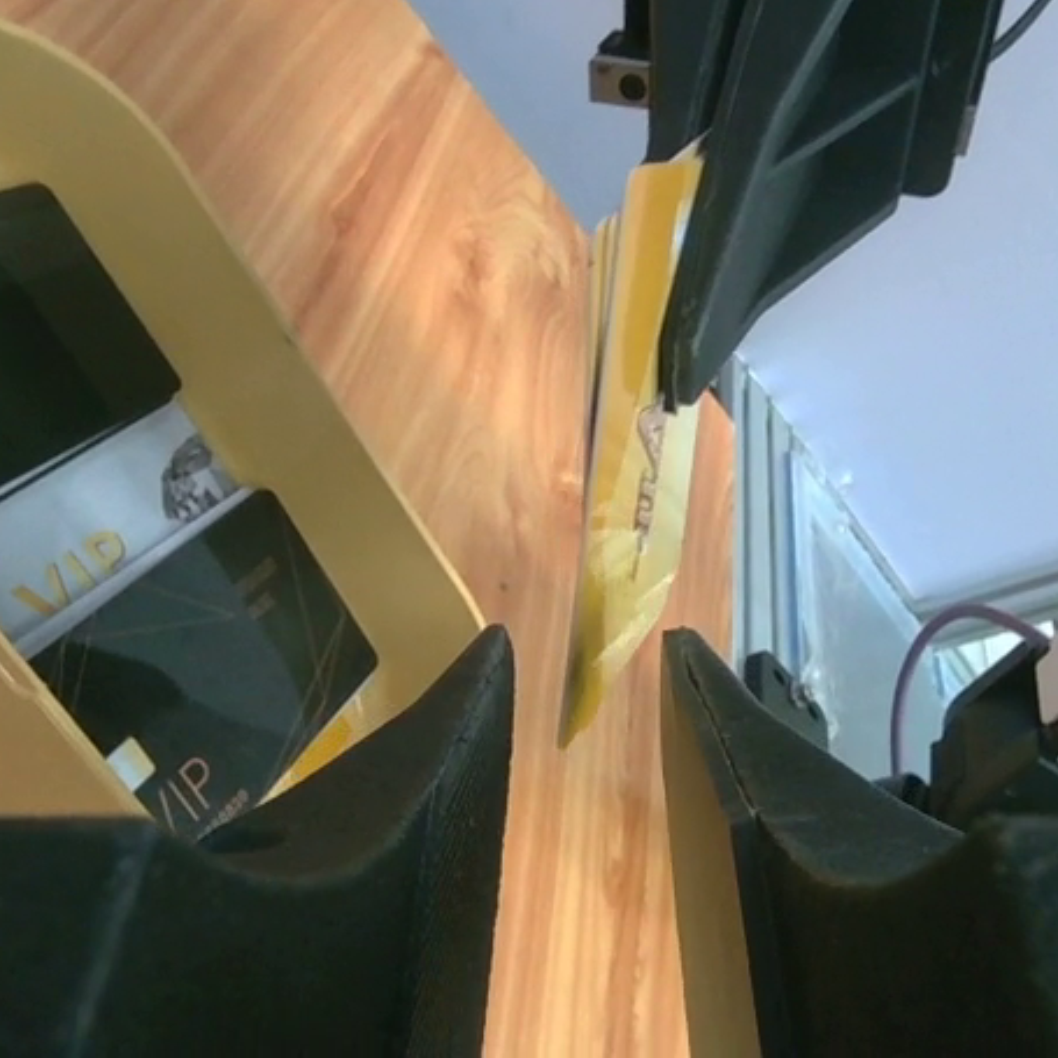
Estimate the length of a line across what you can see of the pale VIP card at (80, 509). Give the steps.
Real size ≈ 2.7 cm
Edge pixels: (51, 469), (128, 577)
Size in pixels = √((128 - 51)² + (577 - 469)²) = 133 px
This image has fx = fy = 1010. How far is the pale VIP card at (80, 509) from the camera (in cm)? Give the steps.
Distance = focal length · real size / size in pixels = 1010 · 2.7 / 133 = 20.5 cm
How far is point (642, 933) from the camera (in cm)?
33.5
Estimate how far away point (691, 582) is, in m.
0.456
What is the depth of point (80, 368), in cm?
21.5
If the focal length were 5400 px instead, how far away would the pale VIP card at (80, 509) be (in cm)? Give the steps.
Distance = focal length · real size / size in pixels = 5400 · 2.7 / 133 = 109.6 cm
